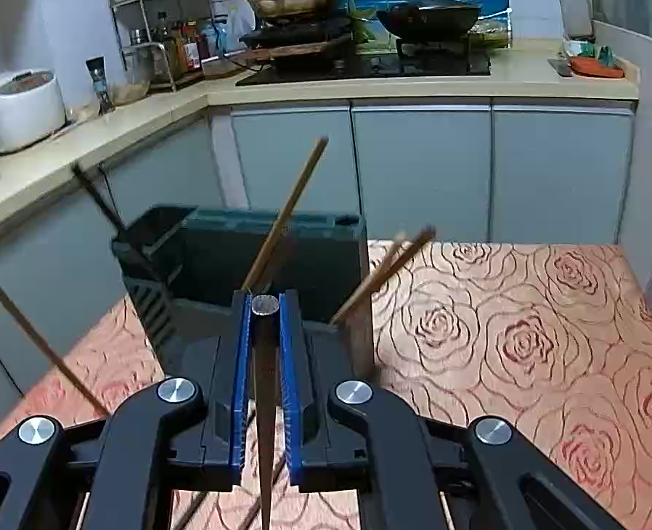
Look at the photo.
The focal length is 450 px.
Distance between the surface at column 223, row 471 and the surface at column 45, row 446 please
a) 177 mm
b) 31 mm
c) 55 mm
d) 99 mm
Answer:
b
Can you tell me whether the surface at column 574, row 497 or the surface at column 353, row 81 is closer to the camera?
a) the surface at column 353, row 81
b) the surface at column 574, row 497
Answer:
b
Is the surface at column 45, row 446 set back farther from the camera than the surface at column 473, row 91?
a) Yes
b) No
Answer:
b
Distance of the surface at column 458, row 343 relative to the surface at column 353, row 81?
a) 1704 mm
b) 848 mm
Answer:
b
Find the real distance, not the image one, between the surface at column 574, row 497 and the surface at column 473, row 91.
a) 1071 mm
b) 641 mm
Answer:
a
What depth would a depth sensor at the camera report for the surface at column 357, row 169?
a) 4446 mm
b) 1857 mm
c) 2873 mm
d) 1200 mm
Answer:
d
